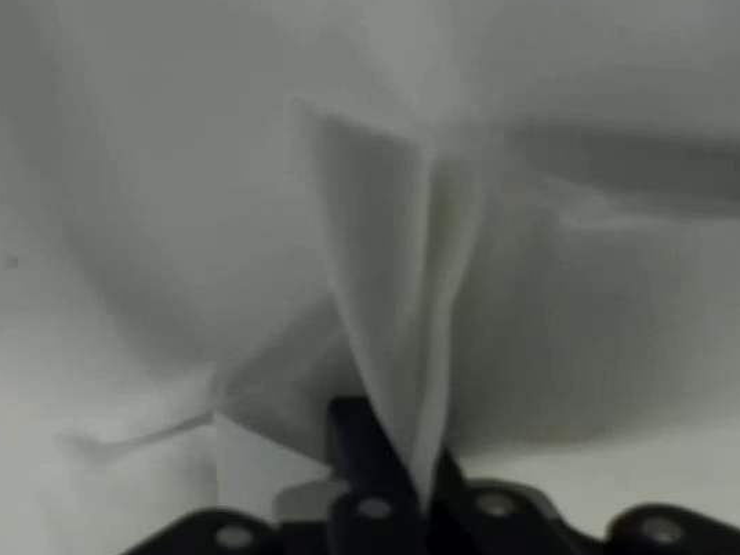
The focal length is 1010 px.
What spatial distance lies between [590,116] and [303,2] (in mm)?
48

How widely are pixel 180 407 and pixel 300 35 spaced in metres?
0.07

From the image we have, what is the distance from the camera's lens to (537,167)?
0.555ft

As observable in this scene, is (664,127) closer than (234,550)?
No

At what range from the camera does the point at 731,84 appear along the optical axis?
0.17 meters

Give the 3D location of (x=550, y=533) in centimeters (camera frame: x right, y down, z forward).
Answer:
(2.1, 3.1, 12.6)

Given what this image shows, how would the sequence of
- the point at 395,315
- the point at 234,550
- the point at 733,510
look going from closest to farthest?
the point at 234,550
the point at 395,315
the point at 733,510

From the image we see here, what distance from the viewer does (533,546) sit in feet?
0.40

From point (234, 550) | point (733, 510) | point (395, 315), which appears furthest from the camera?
point (733, 510)

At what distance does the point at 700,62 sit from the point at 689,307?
0.123 feet

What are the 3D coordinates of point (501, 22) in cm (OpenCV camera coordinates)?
(2.0, -3.9, 16.4)

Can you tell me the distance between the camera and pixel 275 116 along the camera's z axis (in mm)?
165

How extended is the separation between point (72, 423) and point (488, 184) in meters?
0.08

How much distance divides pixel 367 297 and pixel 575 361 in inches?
1.37

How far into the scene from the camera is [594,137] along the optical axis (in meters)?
0.17

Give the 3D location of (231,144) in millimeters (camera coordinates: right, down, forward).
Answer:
(-23, -22, 165)

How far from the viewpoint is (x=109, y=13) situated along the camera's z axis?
16.0 cm

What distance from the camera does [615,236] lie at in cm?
16.3

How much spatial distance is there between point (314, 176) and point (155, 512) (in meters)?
0.07

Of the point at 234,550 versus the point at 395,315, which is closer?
the point at 234,550

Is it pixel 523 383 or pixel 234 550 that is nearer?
pixel 234 550

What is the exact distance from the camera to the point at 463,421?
0.16m

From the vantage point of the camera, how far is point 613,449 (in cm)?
17.2
